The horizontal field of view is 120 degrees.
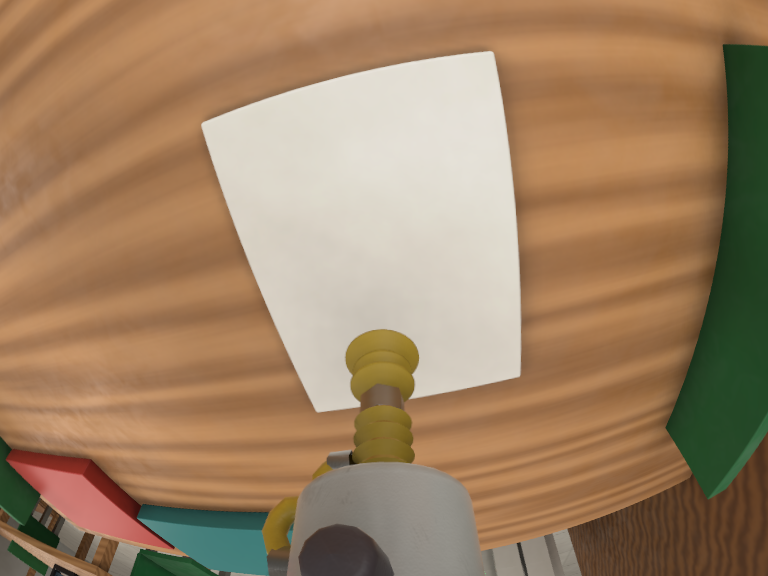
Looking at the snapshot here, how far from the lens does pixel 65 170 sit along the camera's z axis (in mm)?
180

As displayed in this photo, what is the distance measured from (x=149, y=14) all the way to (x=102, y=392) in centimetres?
33.3

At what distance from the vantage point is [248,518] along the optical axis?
1.222ft

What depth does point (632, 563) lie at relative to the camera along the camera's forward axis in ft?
1.94

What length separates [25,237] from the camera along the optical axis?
0.20 metres

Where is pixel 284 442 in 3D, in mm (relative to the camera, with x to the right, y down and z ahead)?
(-90, 140, 305)

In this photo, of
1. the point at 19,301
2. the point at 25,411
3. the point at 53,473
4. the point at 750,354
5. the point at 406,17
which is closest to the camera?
the point at 406,17

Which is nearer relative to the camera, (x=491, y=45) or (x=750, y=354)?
(x=491, y=45)

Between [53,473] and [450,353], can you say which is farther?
[53,473]

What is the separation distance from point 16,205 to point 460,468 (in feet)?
1.54

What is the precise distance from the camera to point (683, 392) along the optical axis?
289 mm

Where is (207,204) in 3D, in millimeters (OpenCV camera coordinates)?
(-106, -50, 200)

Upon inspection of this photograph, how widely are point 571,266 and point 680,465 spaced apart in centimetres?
46.2

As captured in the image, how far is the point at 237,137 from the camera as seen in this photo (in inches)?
6.86

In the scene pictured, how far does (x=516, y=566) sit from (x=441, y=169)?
3.406 ft

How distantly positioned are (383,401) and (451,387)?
17.6 cm

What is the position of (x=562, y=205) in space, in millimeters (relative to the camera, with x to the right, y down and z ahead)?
(109, -50, 202)

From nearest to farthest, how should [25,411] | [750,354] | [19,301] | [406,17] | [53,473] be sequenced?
1. [406,17]
2. [750,354]
3. [19,301]
4. [25,411]
5. [53,473]

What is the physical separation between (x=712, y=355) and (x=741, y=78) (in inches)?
9.31

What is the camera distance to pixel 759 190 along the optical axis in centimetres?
15.4

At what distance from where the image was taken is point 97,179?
0.19 m

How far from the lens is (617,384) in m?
0.28
